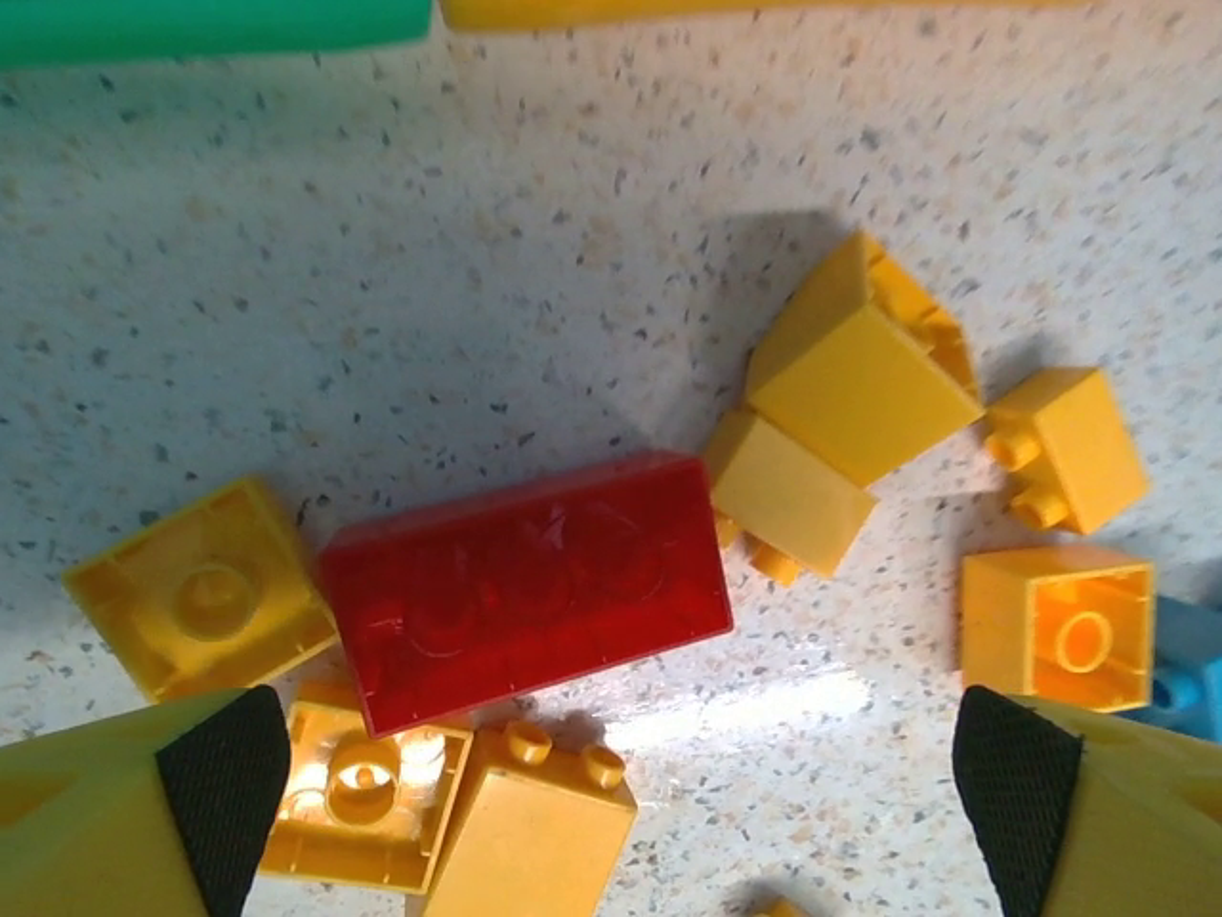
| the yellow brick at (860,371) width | 1.5 inches |
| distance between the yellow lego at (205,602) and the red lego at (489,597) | 1.9 inches |
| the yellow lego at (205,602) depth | 4.8 inches |
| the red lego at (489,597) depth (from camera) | 4.8 inches |
